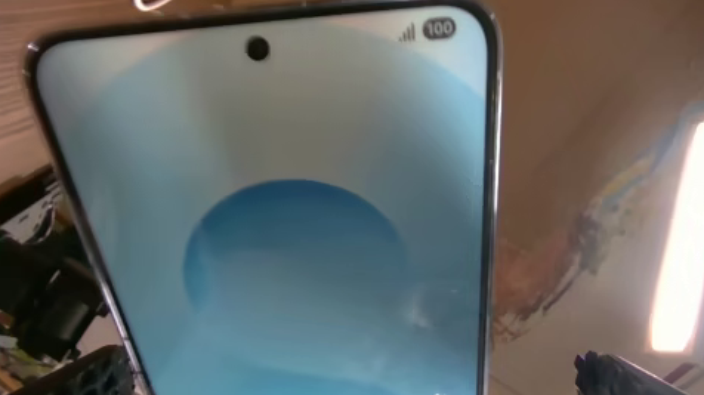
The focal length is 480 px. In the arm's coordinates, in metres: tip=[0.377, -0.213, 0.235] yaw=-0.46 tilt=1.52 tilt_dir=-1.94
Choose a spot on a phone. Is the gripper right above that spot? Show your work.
Phone: at (271, 135)
Where the gripper would land: (311, 345)
Offset right in the image ≈ 0.032 m, after correcting for the viewing angle (in raw pixels, the point is left of the landing spot)
Offset up in the image ≈ 0.003 m
Image right, in the arm's axes = (cos(yaw), sin(yaw)) = (cos(-0.46), sin(-0.46)) = (0.896, -0.444)
Image up, in the arm's axes = (-sin(yaw), cos(yaw)) = (0.444, 0.896)
Move = offset right × image right + offset up × image up = 0.032 × (0.896, -0.444) + 0.003 × (0.444, 0.896) = (0.030, -0.012) m
Target = tip + move = (0.377, -0.213) + (0.030, -0.012) = (0.407, -0.225) m
Length of the move = √(0.030² + (-0.012)²) = 0.032 m
Lined up (within 0.02 m)? 0.032 ≥ 0.02, so no
